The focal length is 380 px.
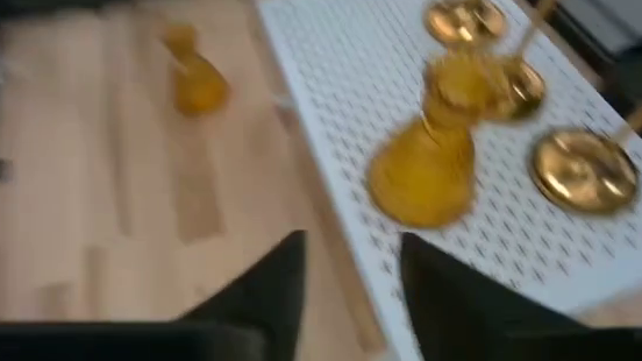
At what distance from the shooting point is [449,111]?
182 millimetres

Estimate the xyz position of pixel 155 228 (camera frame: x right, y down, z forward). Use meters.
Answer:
(-0.164, 0.048, 0.370)

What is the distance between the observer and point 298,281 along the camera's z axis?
0.292ft

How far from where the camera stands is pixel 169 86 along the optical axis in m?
0.464

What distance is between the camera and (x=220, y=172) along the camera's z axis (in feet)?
1.320

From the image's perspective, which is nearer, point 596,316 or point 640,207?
point 640,207

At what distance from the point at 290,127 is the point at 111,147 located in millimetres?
201

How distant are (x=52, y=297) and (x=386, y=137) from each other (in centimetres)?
32.7

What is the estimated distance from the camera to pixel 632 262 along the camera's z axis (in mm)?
215

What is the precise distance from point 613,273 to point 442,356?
197 millimetres

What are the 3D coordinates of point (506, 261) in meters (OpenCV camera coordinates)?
(0.106, 0.046, 0.215)

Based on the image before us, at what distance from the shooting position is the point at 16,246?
360 millimetres

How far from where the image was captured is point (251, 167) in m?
0.406

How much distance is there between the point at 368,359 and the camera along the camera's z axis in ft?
1.025

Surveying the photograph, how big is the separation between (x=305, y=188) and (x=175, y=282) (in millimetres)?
154

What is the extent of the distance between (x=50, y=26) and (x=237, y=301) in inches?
24.79

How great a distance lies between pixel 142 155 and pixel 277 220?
172mm

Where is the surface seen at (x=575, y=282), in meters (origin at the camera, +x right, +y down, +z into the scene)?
(0.142, 0.057, 0.209)

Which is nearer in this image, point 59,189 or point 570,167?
point 570,167

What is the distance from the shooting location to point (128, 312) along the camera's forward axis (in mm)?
329

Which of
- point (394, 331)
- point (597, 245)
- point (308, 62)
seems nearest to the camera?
point (394, 331)

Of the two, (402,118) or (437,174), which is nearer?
(437,174)

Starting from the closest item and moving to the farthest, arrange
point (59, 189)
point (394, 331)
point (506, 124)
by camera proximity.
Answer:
point (394, 331), point (506, 124), point (59, 189)
